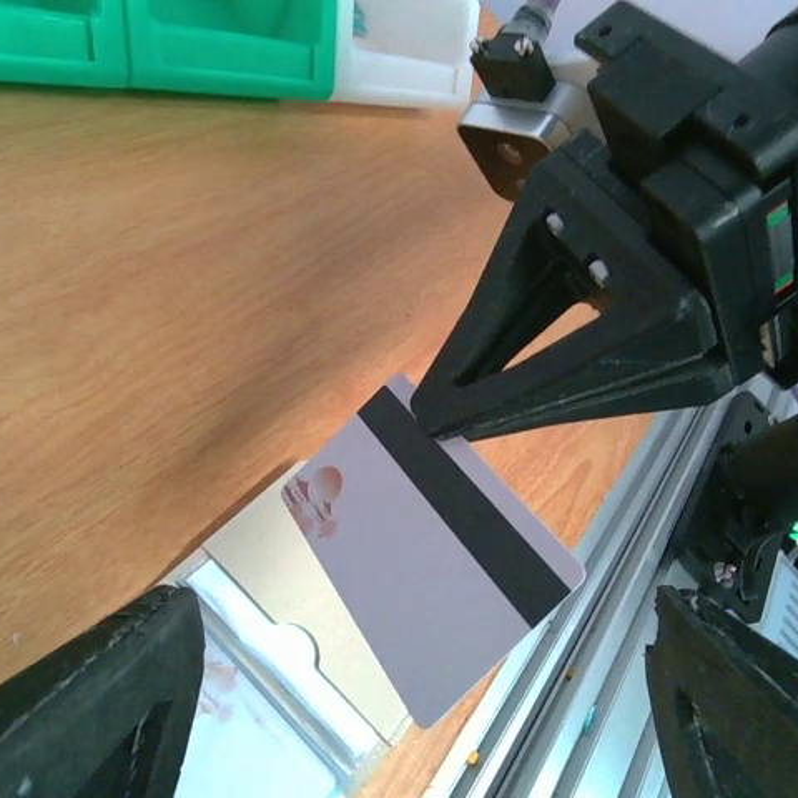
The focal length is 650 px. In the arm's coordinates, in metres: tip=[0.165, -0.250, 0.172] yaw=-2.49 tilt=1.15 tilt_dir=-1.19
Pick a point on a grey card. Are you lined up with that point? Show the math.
Grey card: pixel (446, 569)
Where the gripper would land if lowered straight down: (174, 743)
Gap right in the image ≈ 0.036 m
Gap up in the image ≈ 0.033 m
Image right, in the arm's axes = (cos(yaw), sin(yaw)) = (cos(-2.49), sin(-2.49)) = (-0.795, -0.606)
Image up, in the arm's axes = (-sin(yaw), cos(yaw)) = (0.606, -0.795)
Move = gap right × image right + gap up × image up = 0.036 × (-0.795, -0.606) + 0.033 × (0.606, -0.795) = (-0.009, -0.048) m
Goal = tip + move = (0.165, -0.250) + (-0.009, -0.048) = (0.156, -0.298) m
Length of the move = √((-0.009)² + (-0.048)²) = 0.049 m
Lined up (within 0.02 m)? 0.049 ≥ 0.02, so no
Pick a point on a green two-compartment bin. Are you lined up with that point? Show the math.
Green two-compartment bin: pixel (243, 49)
Where the gripper would land if lowered straight down: (174, 743)
Gap right in the image ≈ -0.049 m (as if seen from straight overhead; perspective puts the point's pixel right of the landing spot)
Gap up in the image ≈ 0.315 m
Image right, in the arm's axes = (cos(yaw), sin(yaw)) = (cos(-2.49), sin(-2.49)) = (-0.795, -0.606)
Image up, in the arm's axes = (-sin(yaw), cos(yaw)) = (0.606, -0.795)
Move = gap right × image right + gap up × image up = -0.049 × (-0.795, -0.606) + 0.315 × (0.606, -0.795) = (0.230, -0.221) m
Goal = tip + move = (0.165, -0.250) + (0.230, -0.221) = (0.395, -0.471) m
Length of the move = √(0.230² + (-0.221)²) = 0.319 m
Lined up (within 0.02 m)? 0.319 ≥ 0.02, so no
